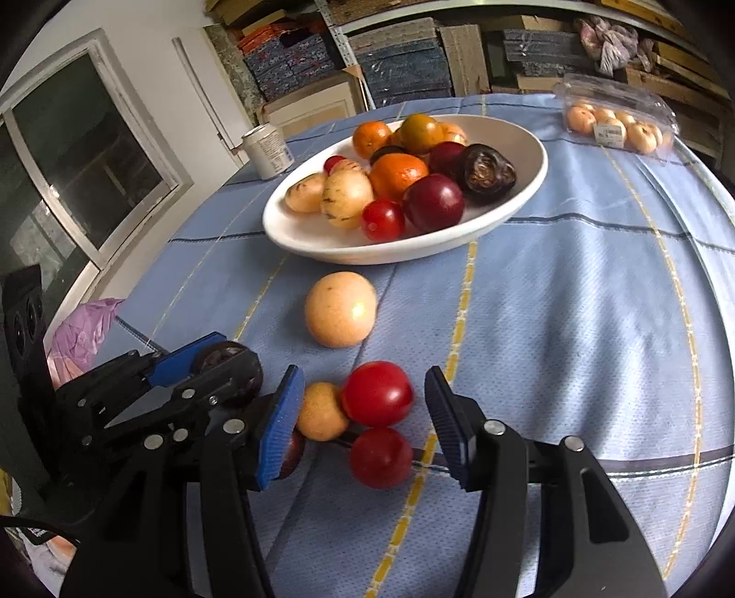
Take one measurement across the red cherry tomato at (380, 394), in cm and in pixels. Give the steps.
Physical span ~ 3.0 cm
Endpoints: (342, 394), (412, 394)
Span in the image = 412 - 342 = 70 px
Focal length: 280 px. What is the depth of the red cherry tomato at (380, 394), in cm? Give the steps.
Distance from the camera = focal length * physical span / span in the image = 280 * 3.0 / 70 = 12.0 cm
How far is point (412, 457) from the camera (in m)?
0.10
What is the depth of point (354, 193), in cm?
19.2
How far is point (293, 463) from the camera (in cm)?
11.9
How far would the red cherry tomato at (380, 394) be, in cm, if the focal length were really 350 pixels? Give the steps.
Distance from the camera = focal length * physical span / span in the image = 350 * 3.0 / 70 = 15.0 cm
